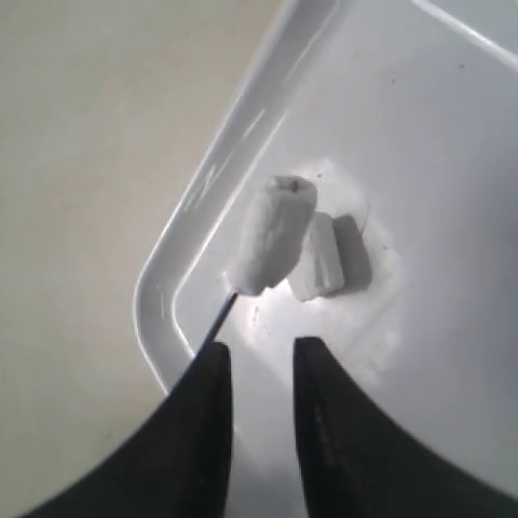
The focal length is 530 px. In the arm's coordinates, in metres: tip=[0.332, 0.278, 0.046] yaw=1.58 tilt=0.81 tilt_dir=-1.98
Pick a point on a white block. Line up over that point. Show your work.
White block: pixel (316, 275)
Going straight down, the gripper lands at: (399, 339)
Gap right in the image ≈ -0.022 m
Gap up in the image ≈ 0.019 m
Image right, in the arm's axes = (cos(yaw), sin(yaw)) = (cos(1.58), sin(1.58)) = (-0.009, 1.000)
Image up, in the arm's axes = (-sin(yaw), cos(yaw)) = (-1.000, -0.009)
Move = gap right * image right + gap up * image up = -0.022 * (-0.009, 1.000) + 0.019 * (-1.000, -0.009) = (-0.019, -0.022) m
Target = tip + move = (0.332, 0.278) + (-0.019, -0.022) = (0.313, 0.256) m
Distance to move = sqrt((-0.019)^2 + (-0.022)^2) = 0.029 m
Lined up already (within 0.02 m)? 0.029 >= 0.02, so no
